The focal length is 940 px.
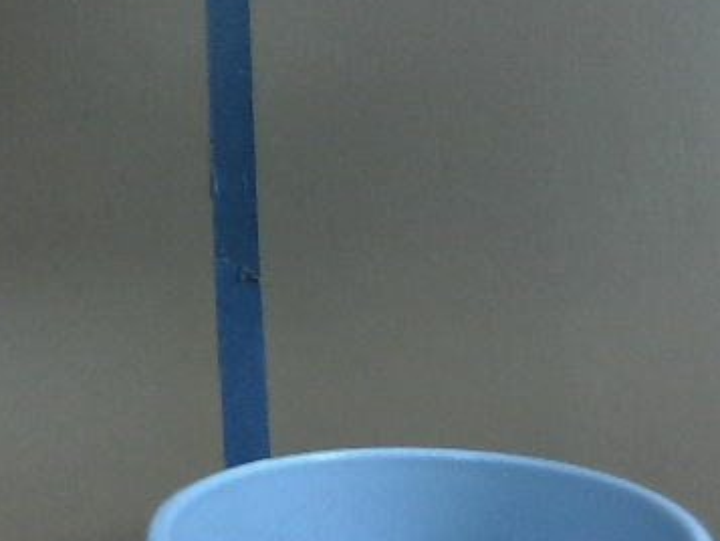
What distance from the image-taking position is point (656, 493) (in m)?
0.21

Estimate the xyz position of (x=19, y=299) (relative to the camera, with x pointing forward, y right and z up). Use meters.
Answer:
(0.200, -0.073, -0.006)

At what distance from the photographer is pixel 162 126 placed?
208mm

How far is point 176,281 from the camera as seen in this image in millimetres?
204

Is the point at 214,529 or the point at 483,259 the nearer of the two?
the point at 214,529

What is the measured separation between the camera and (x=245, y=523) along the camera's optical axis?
0.517 feet

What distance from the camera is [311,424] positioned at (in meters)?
0.20

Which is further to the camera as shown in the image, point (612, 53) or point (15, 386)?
point (612, 53)

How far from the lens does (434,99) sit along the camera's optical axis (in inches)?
8.47

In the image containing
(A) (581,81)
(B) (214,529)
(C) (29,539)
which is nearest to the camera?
(B) (214,529)

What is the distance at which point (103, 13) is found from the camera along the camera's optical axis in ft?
0.69

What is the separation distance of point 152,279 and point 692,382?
12.3 cm

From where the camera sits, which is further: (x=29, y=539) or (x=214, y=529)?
(x=29, y=539)

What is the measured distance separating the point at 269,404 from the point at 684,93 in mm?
121

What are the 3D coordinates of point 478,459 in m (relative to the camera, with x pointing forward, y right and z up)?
(0.173, 0.022, -0.035)

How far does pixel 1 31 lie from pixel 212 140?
2.08 inches

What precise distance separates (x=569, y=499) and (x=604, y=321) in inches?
2.25

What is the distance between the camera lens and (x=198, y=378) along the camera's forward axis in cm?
20.2

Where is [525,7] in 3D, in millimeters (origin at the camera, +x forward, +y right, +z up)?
(220, 39, 62)

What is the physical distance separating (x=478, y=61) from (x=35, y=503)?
0.454 ft

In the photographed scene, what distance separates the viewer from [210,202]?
8.15 inches

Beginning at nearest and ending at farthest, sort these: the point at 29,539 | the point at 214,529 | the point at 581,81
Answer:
the point at 214,529 → the point at 29,539 → the point at 581,81

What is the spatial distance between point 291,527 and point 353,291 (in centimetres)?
6.6
